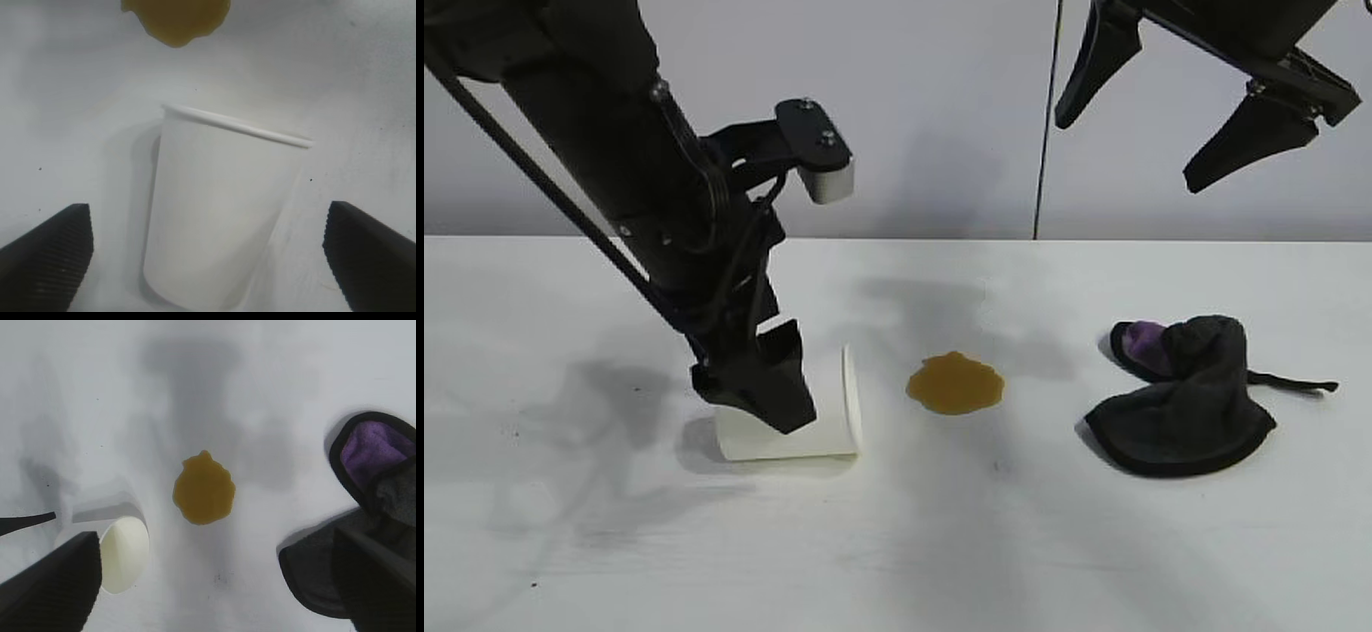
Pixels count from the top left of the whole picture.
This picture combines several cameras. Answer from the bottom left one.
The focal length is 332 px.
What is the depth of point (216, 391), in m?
0.313
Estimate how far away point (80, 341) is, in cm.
38.3
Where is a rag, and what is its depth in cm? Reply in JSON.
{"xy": [310, 562], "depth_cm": 26.3}
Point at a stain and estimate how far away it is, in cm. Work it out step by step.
Pixel: (203, 489)
Edge pixels: (187, 459), (219, 519)
Span in pixels = sqrt((219 - 187)**2 + (519 - 459)**2) = 68 px
Physical span ~ 6.6 cm
Distance from the camera = focal length * physical span / span in pixels = 332 * 6.6 / 68 = 32.2 cm
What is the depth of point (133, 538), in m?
0.352
